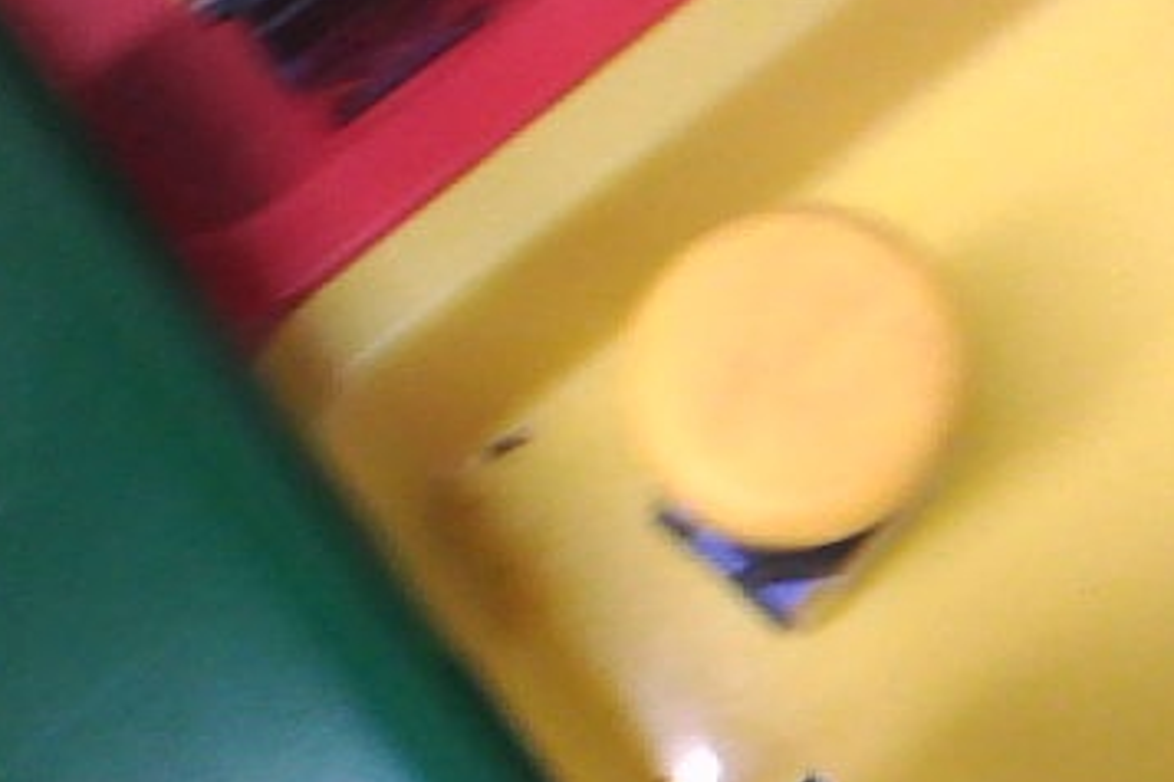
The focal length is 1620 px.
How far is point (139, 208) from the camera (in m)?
0.207
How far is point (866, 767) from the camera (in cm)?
24.5
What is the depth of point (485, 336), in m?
0.241
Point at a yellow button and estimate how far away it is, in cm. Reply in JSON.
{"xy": [797, 343], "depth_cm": 18.2}
